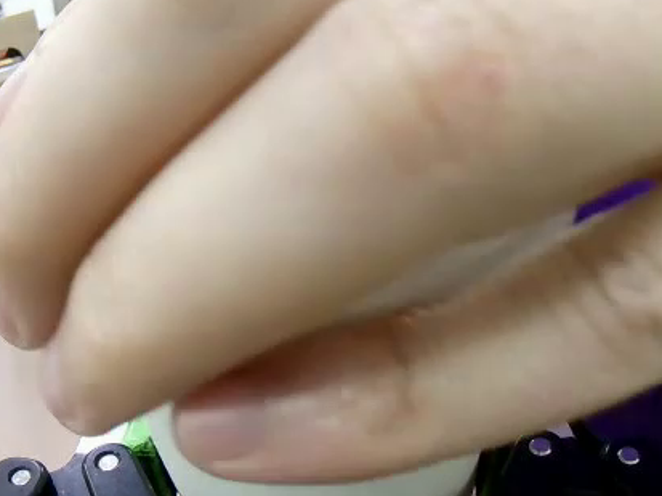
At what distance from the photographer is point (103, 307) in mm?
61

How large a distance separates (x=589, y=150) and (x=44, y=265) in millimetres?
63

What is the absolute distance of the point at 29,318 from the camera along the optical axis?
0.072m

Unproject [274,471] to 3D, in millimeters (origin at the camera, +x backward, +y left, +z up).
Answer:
(-67, 6, -27)

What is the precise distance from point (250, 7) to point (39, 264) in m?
0.041

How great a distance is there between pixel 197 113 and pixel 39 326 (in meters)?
0.039

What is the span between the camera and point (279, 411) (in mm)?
65

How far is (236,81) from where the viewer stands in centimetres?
5.8

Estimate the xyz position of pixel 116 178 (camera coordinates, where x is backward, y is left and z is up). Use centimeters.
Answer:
(-6.2, 2.4, 0.8)

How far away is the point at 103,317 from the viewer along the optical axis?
61 millimetres

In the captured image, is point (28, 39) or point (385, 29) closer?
point (385, 29)

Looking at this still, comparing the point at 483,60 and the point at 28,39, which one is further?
the point at 28,39

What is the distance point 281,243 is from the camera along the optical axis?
0.053 meters

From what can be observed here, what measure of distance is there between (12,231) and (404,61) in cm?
5.0

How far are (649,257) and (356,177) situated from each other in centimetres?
3.2

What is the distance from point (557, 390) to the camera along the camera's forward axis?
5.7 centimetres

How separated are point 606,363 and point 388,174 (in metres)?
0.031

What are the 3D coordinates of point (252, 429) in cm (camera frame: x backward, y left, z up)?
(-6.6, 0.9, -2.1)

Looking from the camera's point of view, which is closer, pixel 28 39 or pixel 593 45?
pixel 593 45

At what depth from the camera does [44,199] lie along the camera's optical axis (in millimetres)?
62

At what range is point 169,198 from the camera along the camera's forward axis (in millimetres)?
57
